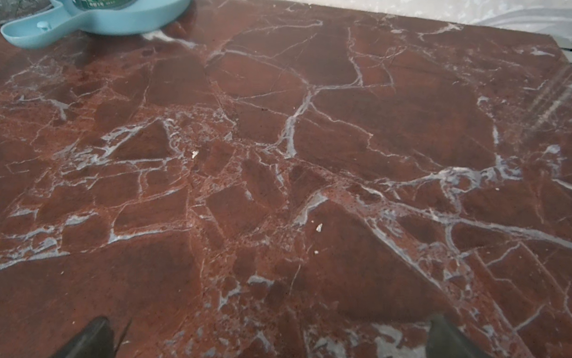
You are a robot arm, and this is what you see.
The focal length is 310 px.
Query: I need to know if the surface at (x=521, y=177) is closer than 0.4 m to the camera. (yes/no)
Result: yes
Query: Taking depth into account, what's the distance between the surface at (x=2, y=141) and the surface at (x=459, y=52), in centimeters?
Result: 42 cm
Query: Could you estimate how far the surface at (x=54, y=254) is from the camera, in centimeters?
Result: 18 cm
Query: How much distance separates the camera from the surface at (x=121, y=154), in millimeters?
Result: 224 mm
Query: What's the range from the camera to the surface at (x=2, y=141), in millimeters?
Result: 221 mm
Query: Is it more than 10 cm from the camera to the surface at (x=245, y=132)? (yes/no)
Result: yes
